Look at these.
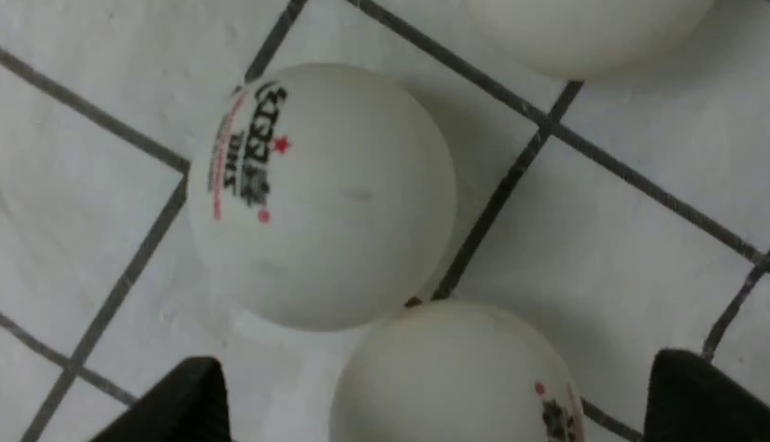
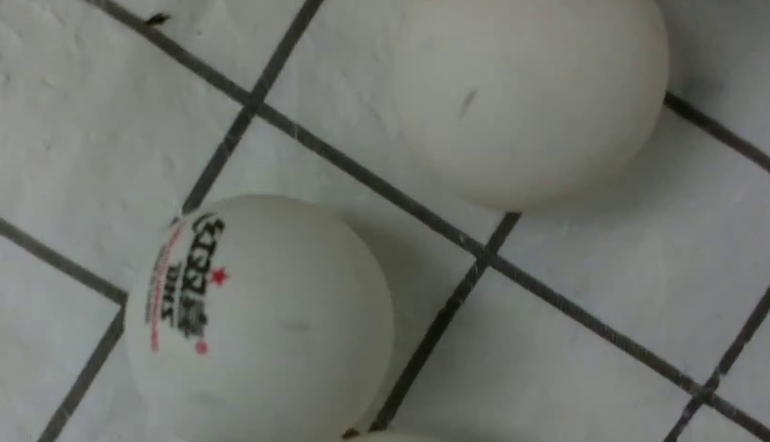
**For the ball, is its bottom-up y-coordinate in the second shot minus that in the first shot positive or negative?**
negative

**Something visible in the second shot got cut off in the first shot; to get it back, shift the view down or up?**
up

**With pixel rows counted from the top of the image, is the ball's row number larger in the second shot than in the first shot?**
yes

